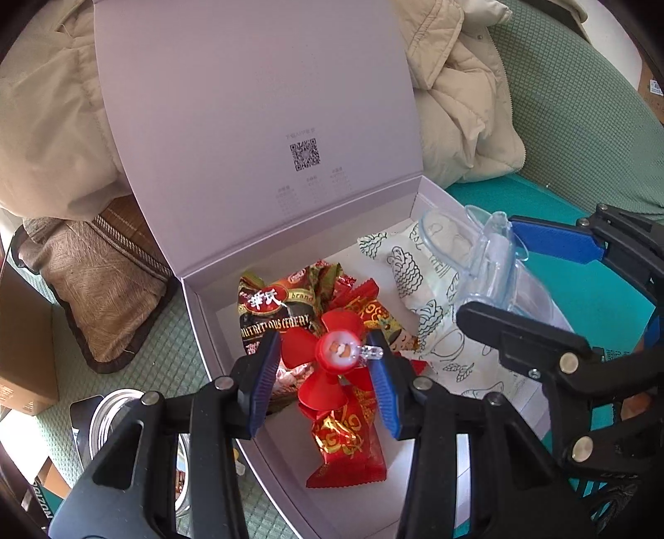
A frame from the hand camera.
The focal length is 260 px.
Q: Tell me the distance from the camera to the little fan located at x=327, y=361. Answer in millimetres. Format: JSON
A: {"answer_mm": 100}
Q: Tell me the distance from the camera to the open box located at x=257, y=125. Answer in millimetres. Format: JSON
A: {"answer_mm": 135}
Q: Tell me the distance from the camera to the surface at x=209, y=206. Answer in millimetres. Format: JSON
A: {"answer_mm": 144}
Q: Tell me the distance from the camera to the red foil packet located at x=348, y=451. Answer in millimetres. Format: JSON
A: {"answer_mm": 117}
